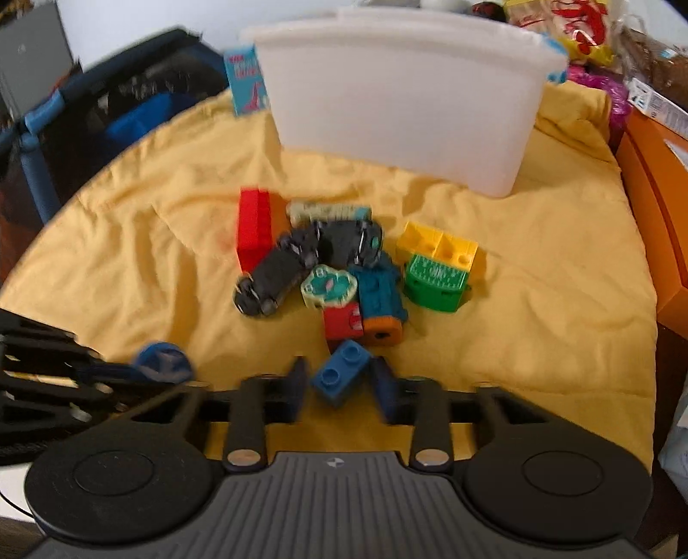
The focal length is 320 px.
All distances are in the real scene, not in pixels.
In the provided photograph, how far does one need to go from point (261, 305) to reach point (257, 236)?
49mm

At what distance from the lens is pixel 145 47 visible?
16.93 inches

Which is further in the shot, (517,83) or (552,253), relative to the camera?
(552,253)

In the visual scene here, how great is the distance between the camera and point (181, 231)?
0.834ft

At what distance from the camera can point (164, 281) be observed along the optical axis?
221 millimetres

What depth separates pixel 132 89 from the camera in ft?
2.606

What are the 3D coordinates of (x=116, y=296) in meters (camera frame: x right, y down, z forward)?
(-0.180, 0.005, 0.214)

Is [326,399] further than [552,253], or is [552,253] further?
[552,253]

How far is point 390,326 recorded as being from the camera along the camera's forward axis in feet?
0.548

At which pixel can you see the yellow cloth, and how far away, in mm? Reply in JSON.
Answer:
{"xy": [538, 301], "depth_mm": 182}

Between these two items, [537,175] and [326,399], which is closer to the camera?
[326,399]

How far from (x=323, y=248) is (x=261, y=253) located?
0.042 m

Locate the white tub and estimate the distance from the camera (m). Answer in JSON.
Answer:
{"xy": [404, 99], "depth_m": 0.216}

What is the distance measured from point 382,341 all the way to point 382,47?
20.4cm

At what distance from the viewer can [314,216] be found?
227 mm

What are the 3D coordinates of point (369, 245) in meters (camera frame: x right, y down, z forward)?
(0.017, -0.026, 0.186)

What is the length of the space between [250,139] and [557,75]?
31.6 centimetres

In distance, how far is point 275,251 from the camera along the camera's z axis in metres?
0.207

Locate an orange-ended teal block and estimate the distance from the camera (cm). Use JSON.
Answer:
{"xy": [381, 305], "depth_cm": 17.7}

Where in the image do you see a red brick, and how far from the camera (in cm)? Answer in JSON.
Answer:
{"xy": [342, 320], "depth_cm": 17.4}

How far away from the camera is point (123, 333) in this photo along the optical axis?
0.641 feet
